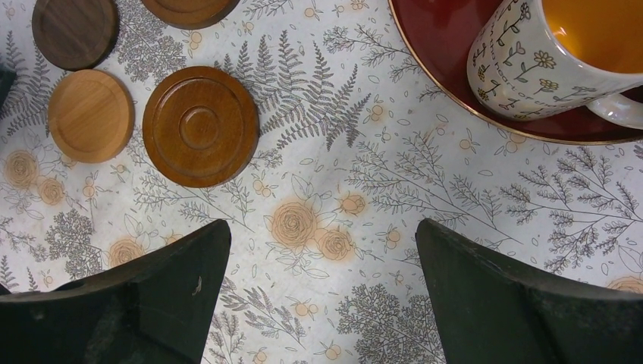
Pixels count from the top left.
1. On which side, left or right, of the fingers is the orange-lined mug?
Right.
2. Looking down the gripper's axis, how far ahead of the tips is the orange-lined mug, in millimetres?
About 72 mm.
